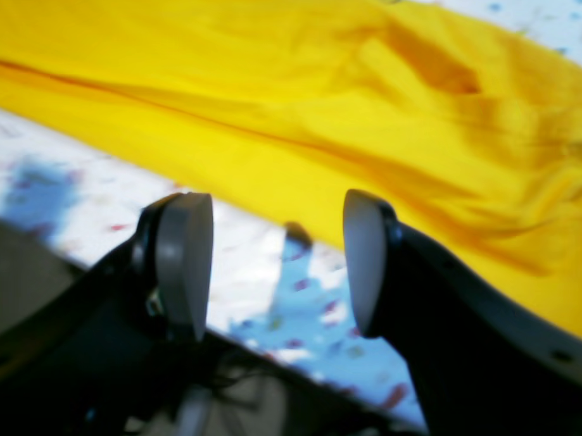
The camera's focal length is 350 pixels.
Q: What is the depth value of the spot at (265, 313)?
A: Somewhere near 25.4 cm.
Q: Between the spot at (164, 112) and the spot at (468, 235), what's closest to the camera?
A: Going with the spot at (468, 235).
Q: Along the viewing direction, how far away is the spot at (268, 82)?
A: It's about 28.6 cm away.
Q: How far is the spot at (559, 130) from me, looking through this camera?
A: Estimated at 25.0 cm.
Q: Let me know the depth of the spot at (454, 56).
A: That's 26.1 cm.
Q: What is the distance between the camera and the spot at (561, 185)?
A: It's roughly 24.7 cm from the lens.
